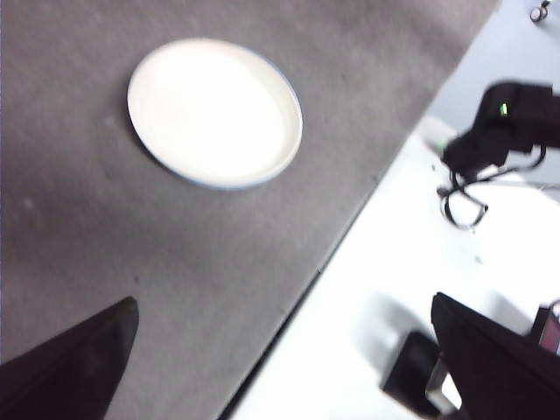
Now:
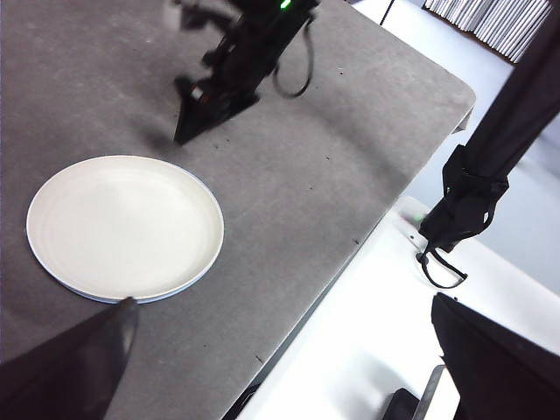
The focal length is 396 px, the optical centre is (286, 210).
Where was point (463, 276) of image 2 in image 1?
[484, 208]
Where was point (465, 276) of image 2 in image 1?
[486, 207]
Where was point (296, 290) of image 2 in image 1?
[314, 237]
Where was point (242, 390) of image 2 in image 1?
[269, 340]
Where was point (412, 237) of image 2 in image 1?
[433, 168]
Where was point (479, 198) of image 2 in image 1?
[512, 135]
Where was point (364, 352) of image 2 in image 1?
[381, 294]
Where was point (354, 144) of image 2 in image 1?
[374, 55]
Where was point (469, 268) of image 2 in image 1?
[490, 196]
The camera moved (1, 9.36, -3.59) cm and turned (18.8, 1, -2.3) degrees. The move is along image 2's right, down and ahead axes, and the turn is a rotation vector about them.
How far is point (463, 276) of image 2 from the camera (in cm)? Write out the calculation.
Same point in image 1: (484, 208)
Lens distortion: small
Without the rotation = (484, 208) rotated by (-18.8, -1, 2.3) degrees = (484, 350)
Shift in y = 350 − 276 = 74 px
Pixels from centre = 350 − 210 = 140 px
Depth = (focal length × move down − pixels from centre × move ahead) / shift = (396 × 9.36 − 140 × (-3.59)) / 74 = (3706.56 − (-502.6)) / 74 = 4209.16 / 74 = 56.9 cm
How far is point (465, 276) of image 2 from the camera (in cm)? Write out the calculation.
Same point in image 1: (486, 207)
Lens distortion: small
Without the rotation = (486, 207) rotated by (-18.8, -1, 2.3) degrees = (486, 349)
Shift in y = 349 − 276 = 73 px
Pixels from centre = 349 − 210 = 139 px
Depth = (focal length × move down − pixels from centre × move ahead) / shift = (396 × 9.36 − 139 × (-3.59)) / 73 = (3706.56 − (-499.01)) / 73 = 4205.57 / 73 = 57.6 cm
